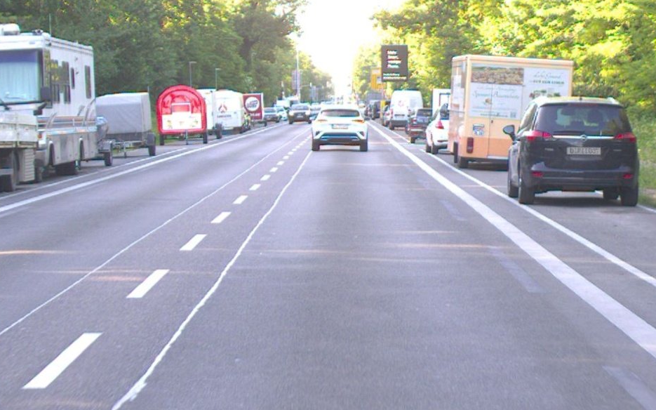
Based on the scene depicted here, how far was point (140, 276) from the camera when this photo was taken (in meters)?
21.0

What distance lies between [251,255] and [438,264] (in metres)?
2.15

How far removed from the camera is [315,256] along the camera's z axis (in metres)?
23.8

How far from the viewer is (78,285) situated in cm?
2022

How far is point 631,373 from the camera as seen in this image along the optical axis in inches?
539

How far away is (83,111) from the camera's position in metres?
53.4

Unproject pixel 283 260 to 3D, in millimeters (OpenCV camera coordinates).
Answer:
(-431, 532, 23197)

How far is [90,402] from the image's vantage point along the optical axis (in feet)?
40.6

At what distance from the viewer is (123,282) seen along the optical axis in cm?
2001

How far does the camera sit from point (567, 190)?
3728 centimetres

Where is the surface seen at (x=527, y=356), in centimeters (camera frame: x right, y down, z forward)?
(120, 91, 1452)

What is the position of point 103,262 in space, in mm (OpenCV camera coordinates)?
(-2153, 545, 23120)

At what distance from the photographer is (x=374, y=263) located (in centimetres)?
2265

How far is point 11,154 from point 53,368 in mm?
29027
